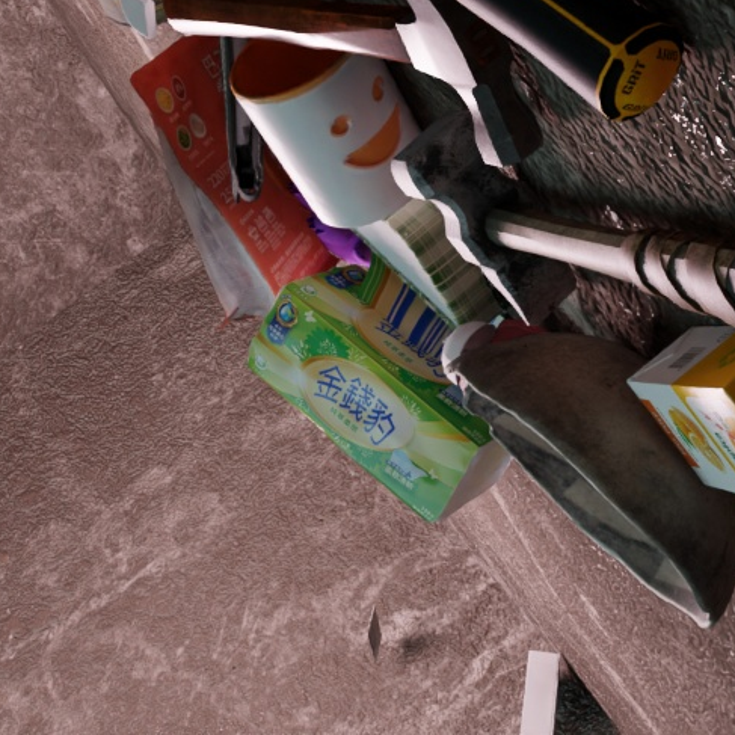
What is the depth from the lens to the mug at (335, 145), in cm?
79.6
